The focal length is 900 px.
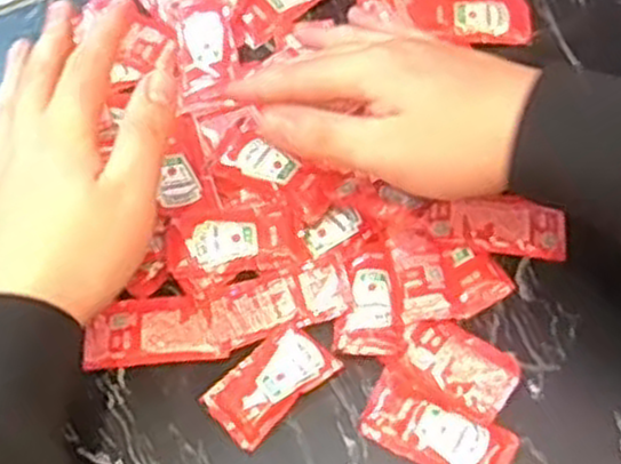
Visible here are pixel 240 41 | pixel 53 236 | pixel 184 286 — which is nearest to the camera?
pixel 53 236

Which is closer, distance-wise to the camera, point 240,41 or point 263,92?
point 263,92

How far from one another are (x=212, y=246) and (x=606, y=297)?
21.5 centimetres

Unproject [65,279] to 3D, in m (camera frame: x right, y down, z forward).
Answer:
(-0.108, 0.021, 0.406)

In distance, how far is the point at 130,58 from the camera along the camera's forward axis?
22.09 inches

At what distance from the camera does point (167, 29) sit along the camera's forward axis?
22.28 inches

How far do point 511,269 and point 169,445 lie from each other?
0.662ft

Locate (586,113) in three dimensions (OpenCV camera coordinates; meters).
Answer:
(0.125, -0.054, 0.401)

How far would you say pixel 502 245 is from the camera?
1.608ft

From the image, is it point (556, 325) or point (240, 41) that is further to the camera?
point (240, 41)

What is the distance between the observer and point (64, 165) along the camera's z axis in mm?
423

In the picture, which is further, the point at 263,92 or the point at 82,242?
the point at 263,92

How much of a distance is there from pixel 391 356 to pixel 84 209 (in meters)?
0.171

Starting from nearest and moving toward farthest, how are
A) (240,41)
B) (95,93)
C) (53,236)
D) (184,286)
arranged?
1. (53,236)
2. (95,93)
3. (184,286)
4. (240,41)

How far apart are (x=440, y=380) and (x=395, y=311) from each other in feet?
0.142

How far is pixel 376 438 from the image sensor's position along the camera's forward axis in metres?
0.450

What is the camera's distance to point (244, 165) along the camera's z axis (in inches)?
20.13

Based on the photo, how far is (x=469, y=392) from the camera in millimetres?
454

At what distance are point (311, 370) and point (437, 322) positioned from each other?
0.231 feet

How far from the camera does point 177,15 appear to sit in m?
0.570

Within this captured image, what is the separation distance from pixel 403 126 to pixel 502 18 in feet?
0.641

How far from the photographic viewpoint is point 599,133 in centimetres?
39.3

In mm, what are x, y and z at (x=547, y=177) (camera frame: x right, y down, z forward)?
(112, -26, 421)
